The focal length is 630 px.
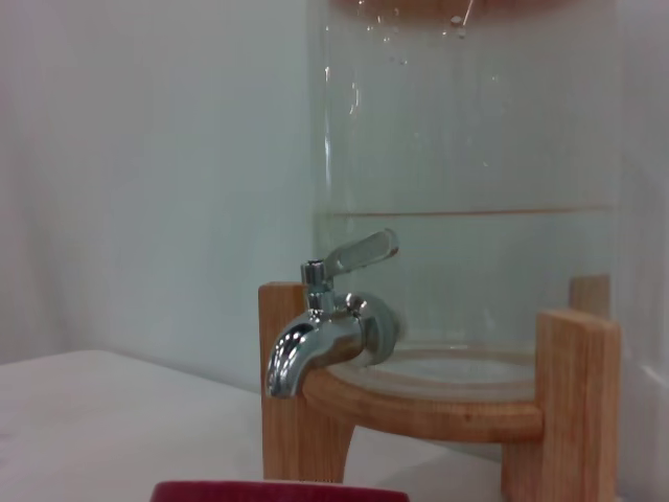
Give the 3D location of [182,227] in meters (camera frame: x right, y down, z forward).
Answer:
(-0.173, -0.029, 0.688)

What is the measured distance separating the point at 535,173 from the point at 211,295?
453 millimetres

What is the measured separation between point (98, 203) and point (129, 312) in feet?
0.463

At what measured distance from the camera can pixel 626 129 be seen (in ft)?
1.263

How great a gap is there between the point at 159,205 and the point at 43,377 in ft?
0.817

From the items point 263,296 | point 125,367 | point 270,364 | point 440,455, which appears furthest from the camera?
point 125,367

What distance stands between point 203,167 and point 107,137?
0.182 m

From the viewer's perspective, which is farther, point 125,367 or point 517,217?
point 125,367

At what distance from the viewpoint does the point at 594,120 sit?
12.17 inches

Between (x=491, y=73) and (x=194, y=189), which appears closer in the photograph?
(x=491, y=73)

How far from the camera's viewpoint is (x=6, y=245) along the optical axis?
97.1 centimetres

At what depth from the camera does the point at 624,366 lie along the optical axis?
0.402 m

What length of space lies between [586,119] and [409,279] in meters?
0.116

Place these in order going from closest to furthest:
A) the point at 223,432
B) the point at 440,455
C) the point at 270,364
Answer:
the point at 270,364, the point at 440,455, the point at 223,432

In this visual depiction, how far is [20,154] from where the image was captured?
35.74 inches

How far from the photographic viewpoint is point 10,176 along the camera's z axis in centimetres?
93.6

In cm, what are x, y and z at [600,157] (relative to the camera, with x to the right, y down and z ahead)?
(12.8, -4.8, 31.7)

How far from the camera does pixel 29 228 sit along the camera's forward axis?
3.013 ft

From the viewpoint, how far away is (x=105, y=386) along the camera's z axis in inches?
27.81

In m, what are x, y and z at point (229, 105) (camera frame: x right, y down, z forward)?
(-0.109, -0.145, 0.616)

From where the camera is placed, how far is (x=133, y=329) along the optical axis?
0.775 meters

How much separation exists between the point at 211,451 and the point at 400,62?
0.367 metres

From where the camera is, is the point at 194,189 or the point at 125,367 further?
the point at 125,367
